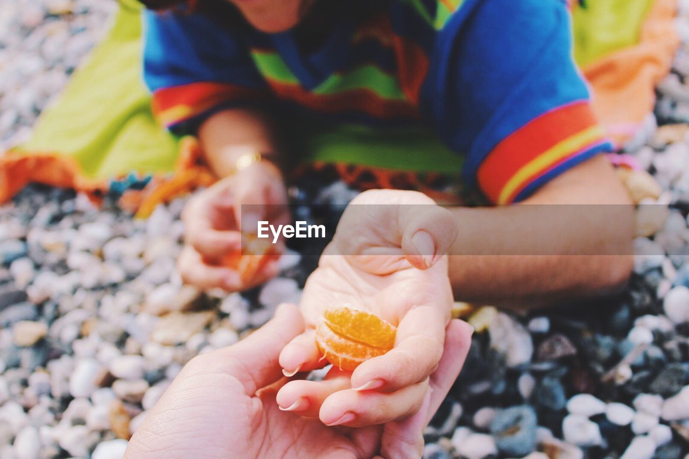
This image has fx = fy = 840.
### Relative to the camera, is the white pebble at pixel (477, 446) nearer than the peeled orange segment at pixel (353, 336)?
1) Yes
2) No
2) No

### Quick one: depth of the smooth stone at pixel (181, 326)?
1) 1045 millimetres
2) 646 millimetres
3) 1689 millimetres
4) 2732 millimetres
2) 646 millimetres

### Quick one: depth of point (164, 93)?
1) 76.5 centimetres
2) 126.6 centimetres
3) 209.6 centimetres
1) 76.5 centimetres

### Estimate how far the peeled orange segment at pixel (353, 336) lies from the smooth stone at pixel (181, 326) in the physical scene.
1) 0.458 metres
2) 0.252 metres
2) 0.252 metres

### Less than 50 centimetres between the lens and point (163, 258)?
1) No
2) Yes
1) No

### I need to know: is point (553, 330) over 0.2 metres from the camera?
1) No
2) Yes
2) Yes

